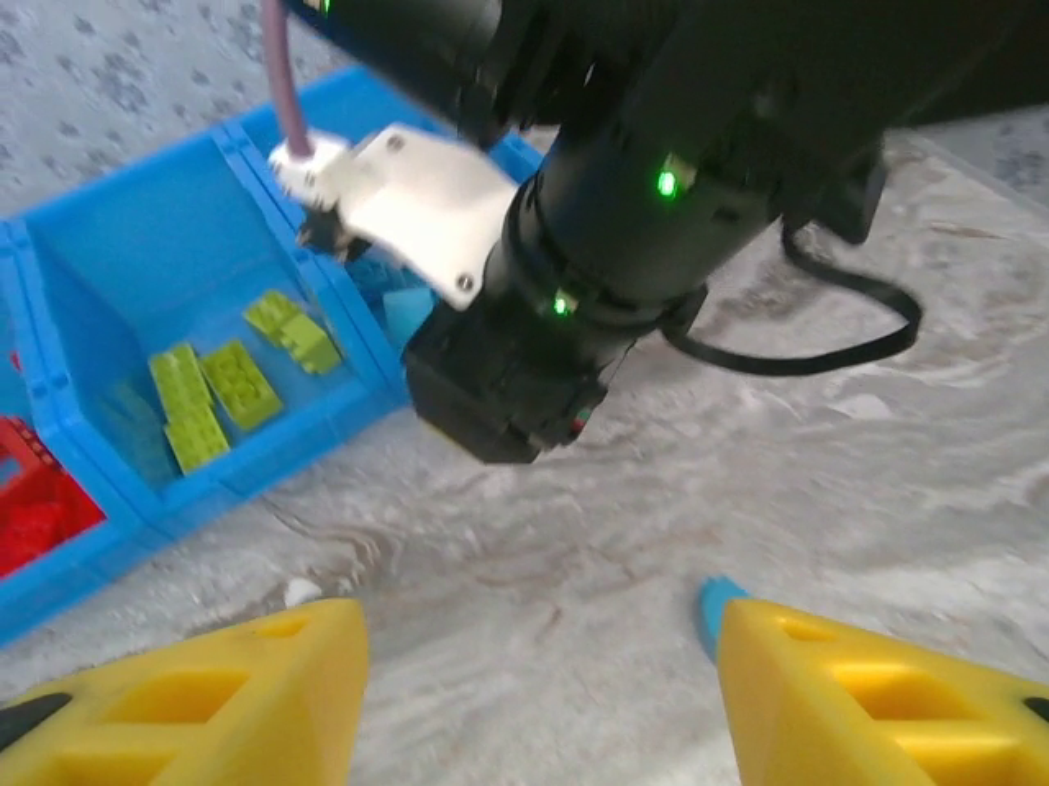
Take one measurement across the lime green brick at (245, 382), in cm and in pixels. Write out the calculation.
Real span ≈ 3.2 cm
Edge pixels: (220, 399), (261, 372)
Span in the image = √((261 − 220)² + (399 − 372)²) = 49 px
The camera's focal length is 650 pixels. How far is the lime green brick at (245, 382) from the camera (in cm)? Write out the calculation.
Depth = focal length × real span / span in the image = 650 × 3.2 / 49 = 42.4 cm
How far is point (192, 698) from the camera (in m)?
0.07
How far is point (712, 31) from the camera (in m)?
0.09
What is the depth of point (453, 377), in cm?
21.1
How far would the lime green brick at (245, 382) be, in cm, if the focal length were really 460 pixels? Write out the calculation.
Depth = focal length × real span / span in the image = 460 × 3.2 / 49 = 30.0 cm
